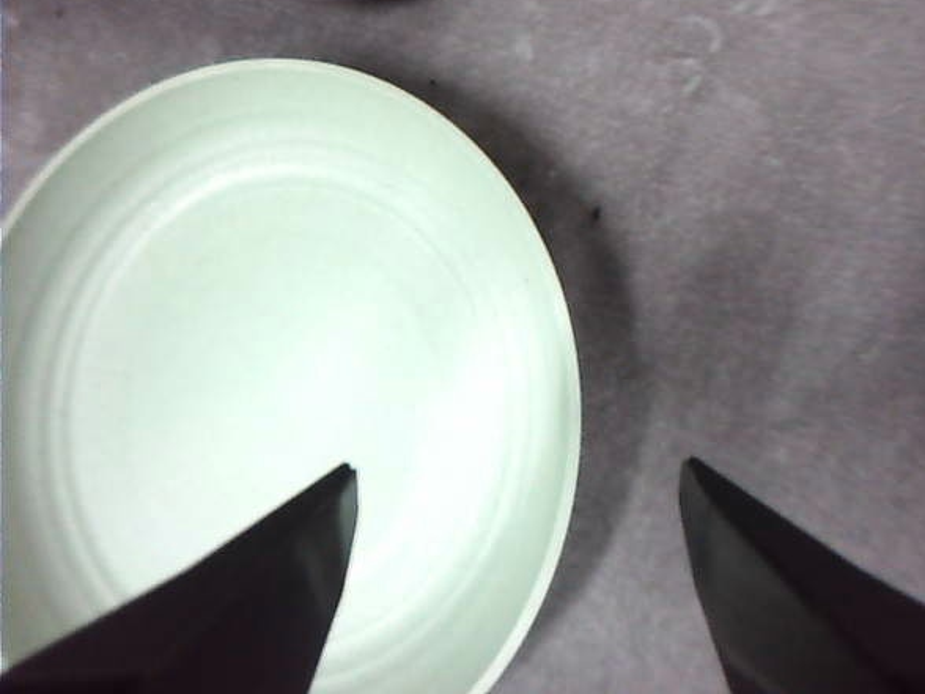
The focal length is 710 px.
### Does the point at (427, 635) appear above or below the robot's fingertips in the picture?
Below

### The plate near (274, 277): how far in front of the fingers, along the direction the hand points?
Approximately 108 millimeters

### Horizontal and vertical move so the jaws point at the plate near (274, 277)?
76 millimeters left / 2 millimeters up

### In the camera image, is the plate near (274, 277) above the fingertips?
Yes

